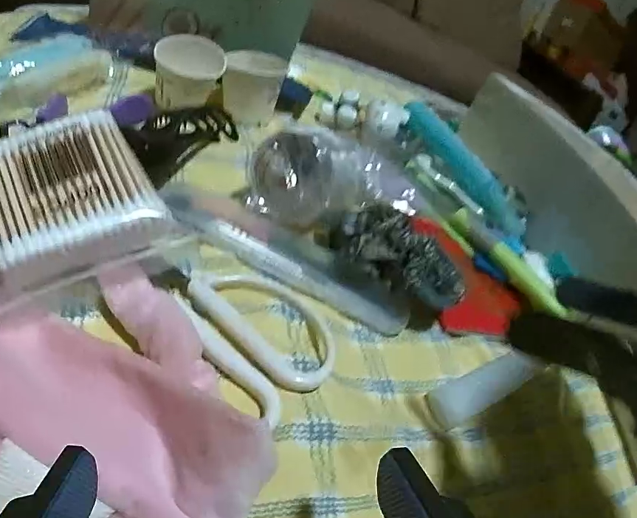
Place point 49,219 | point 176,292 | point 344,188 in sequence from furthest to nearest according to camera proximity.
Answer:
point 344,188, point 176,292, point 49,219

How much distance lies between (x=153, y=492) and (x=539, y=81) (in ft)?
6.414

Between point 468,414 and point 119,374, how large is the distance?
0.165 metres

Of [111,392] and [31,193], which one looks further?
[31,193]

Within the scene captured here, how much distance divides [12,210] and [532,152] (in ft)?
1.335

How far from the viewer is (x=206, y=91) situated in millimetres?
283

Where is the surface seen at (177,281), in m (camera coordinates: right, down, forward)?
(-0.059, 0.009, 0.186)

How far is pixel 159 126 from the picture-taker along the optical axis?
232mm

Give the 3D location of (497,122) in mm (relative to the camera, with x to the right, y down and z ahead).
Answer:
(188, -145, 436)

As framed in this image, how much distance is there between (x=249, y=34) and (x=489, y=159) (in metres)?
0.259

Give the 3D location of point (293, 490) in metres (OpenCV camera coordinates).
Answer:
(-0.007, 0.080, 0.145)

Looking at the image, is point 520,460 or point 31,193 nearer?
point 31,193

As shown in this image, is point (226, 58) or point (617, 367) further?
point (226, 58)

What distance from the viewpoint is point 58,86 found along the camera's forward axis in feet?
0.829

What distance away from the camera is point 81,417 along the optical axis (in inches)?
4.57

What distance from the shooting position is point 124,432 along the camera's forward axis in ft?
0.381

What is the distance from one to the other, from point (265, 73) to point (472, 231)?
18.0 centimetres

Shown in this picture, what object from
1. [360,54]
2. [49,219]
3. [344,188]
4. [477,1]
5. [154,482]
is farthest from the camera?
[477,1]

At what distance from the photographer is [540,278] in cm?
30.3

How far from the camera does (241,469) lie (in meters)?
0.115

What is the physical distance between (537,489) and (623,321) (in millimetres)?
101

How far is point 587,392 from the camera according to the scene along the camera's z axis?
28.3 cm

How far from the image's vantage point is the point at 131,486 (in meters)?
0.104
